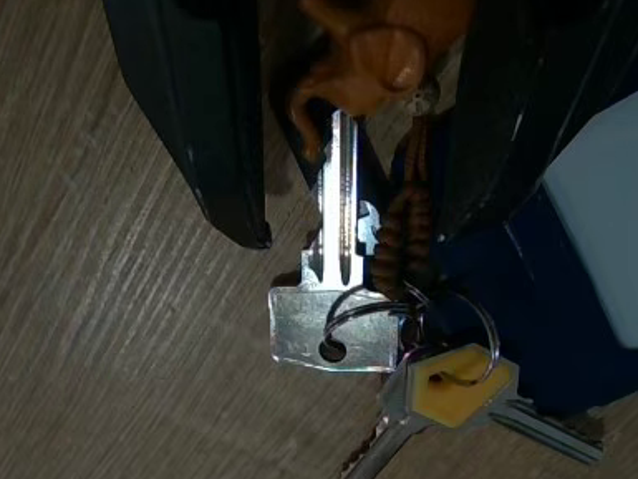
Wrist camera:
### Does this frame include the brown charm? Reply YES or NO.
YES

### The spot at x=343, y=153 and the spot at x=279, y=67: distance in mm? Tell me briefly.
About 18 mm, straight-line.

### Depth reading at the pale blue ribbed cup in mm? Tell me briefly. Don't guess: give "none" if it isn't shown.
none

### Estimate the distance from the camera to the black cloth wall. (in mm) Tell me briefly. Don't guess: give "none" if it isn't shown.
none

